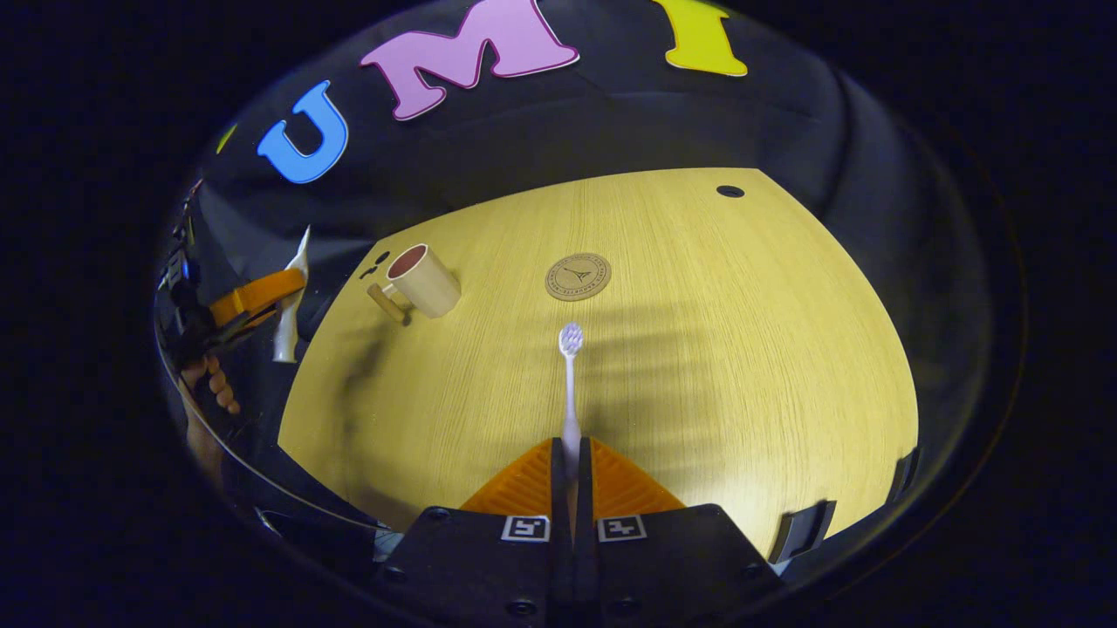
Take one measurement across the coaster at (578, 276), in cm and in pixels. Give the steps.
True size ≈ 9.5 cm
Edges: (545, 288), (610, 266)
Size in pixels = √((610 - 545)² + (288 - 266)²) = 69 px
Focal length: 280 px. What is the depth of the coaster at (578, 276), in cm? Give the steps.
Depth = focal length × true size / size in pixels = 280 × 9.5 / 69 = 38.6 cm
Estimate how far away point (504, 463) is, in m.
0.245
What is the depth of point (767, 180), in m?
0.414
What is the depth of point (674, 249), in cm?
36.3
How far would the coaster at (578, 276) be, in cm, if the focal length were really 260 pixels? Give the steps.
Depth = focal length × true size / size in pixels = 260 × 9.5 / 69 = 35.8 cm
